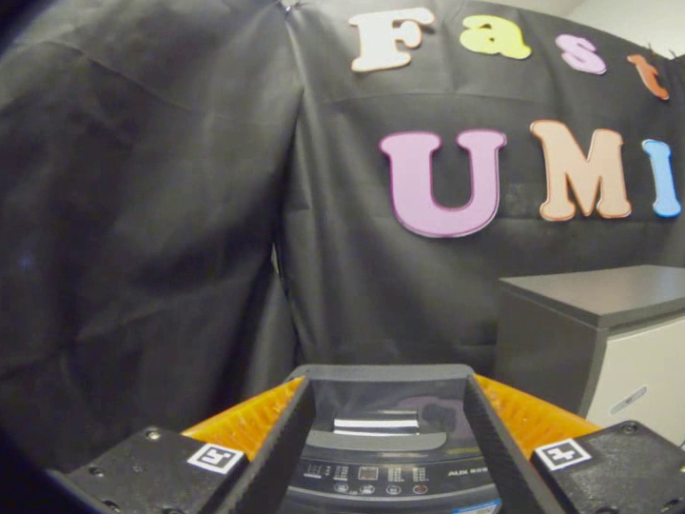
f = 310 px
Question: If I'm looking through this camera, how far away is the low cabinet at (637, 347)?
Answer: Maybe 189 mm.

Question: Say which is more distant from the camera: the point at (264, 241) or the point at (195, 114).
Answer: The point at (264, 241), I'd say.

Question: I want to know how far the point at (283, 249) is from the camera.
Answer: About 740 mm.

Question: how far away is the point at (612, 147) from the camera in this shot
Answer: 567 mm or so.

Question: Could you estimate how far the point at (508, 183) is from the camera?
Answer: The point at (508, 183) sits about 648 mm away.

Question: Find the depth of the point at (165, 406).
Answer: It's roughly 350 mm from the lens.

